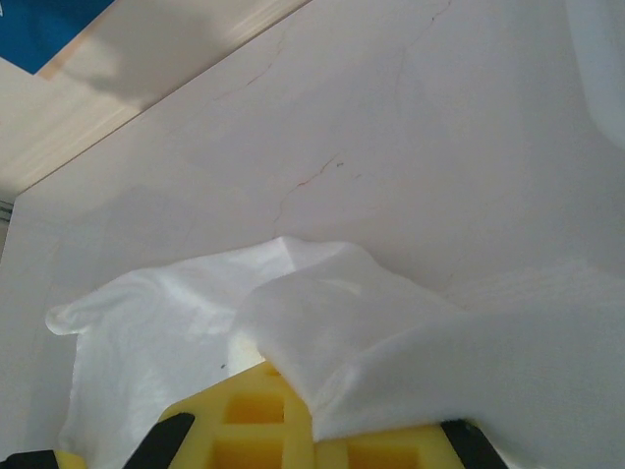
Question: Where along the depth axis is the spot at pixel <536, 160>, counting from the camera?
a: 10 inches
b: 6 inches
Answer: a

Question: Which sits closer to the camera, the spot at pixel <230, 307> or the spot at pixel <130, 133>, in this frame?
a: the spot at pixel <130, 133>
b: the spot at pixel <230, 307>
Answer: b

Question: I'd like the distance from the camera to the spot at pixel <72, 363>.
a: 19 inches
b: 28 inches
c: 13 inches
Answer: a

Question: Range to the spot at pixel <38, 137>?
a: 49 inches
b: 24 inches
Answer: b

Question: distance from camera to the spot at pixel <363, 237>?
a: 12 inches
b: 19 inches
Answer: a

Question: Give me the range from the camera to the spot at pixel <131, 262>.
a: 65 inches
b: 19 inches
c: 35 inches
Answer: b

